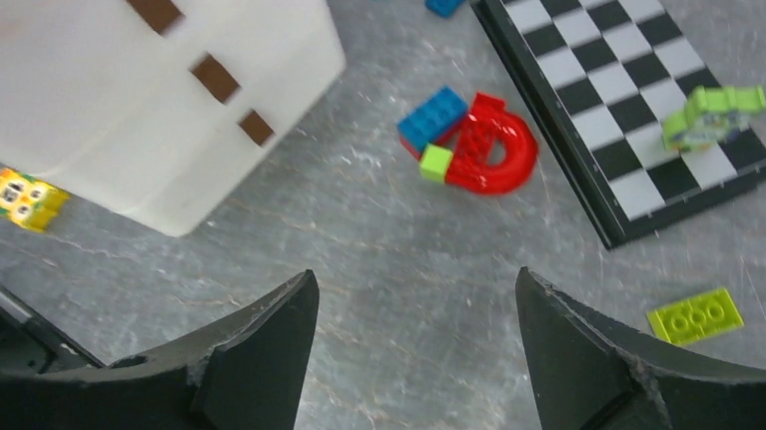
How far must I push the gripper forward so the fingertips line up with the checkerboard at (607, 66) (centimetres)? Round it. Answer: 30
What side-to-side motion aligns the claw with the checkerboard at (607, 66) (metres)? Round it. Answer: 0.18 right
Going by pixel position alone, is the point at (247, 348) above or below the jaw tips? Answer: below
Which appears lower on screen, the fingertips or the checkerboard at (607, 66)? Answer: the fingertips
